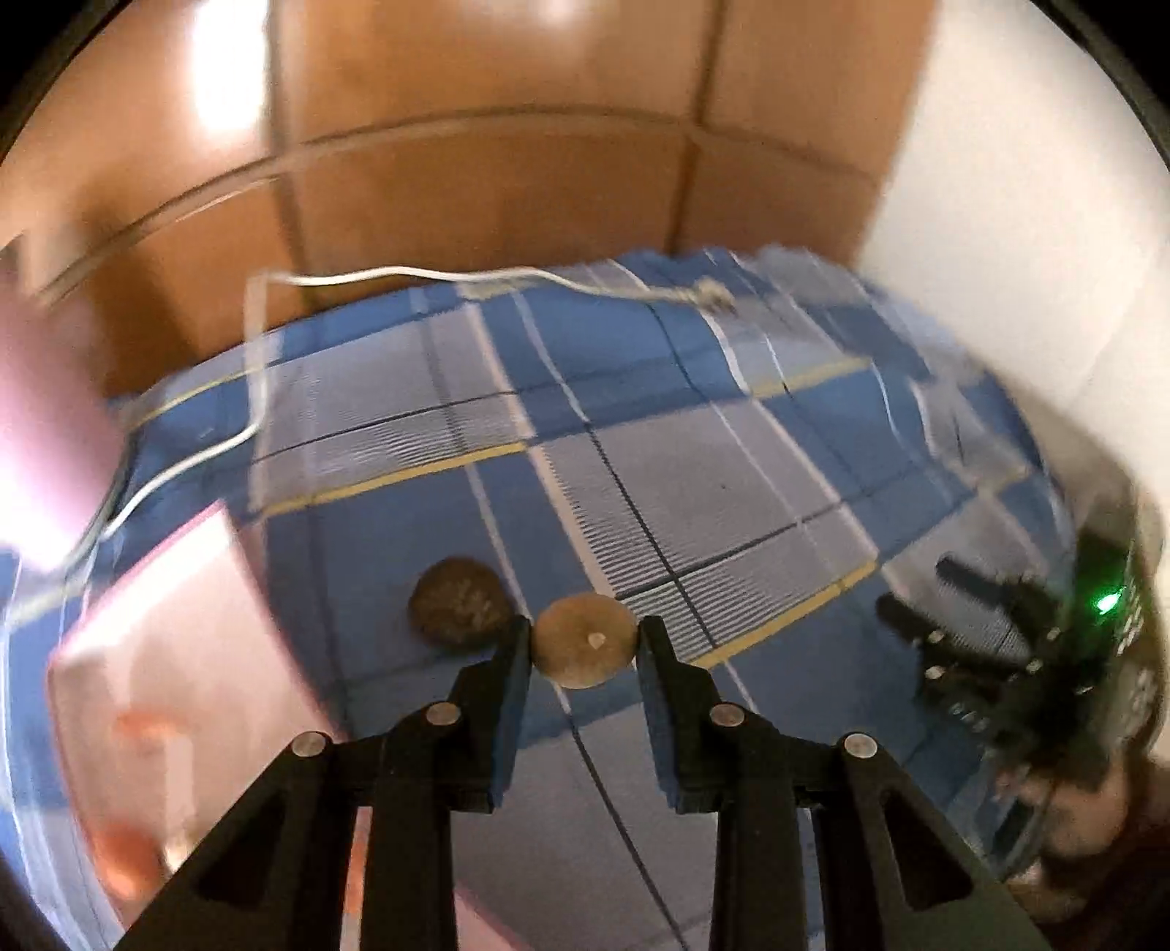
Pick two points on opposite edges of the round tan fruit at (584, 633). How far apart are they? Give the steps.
Actual size ~ 2.5 cm
Opposite edges: (584, 592), (584, 689)
Size in pixels = 689 - 592 = 97 px
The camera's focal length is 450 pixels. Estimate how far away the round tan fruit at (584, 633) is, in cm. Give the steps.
Distance from the camera = focal length * actual size / size in pixels = 450 * 2.5 / 97 = 11.6 cm
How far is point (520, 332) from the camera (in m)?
0.316
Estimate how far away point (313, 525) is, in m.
0.214
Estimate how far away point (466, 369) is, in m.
0.296
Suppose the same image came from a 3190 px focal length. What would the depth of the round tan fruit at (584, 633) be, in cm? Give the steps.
Distance from the camera = focal length * actual size / size in pixels = 3190 * 2.5 / 97 = 82.2 cm
